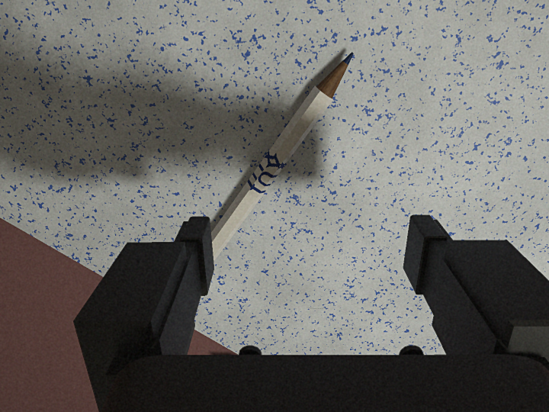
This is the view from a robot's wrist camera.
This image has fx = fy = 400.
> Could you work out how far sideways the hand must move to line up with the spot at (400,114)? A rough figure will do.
The TCP must translate sideways to align with the spot at (400,114), by 2 inches to the right.
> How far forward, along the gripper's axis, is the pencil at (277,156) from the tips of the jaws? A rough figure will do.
The forward offset of the pencil at (277,156) from the gripper's fingertips along the gripper's axis is 2 inches.
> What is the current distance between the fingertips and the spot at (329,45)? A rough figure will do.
Straight-line range from the fingertips to the spot at (329,45): 4 inches.
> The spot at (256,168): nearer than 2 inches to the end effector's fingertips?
No.
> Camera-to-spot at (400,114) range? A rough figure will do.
The spot at (400,114) appears at a camera distance of 8 inches.
